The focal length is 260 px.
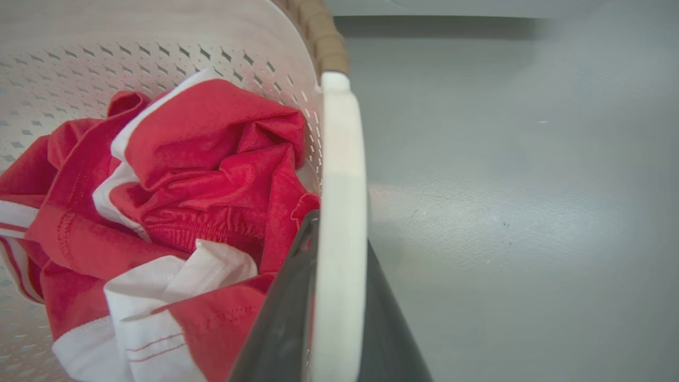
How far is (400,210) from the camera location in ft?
0.62

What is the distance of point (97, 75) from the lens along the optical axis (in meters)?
0.18

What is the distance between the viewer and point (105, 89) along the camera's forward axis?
0.19 metres

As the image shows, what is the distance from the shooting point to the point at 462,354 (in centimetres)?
17.9
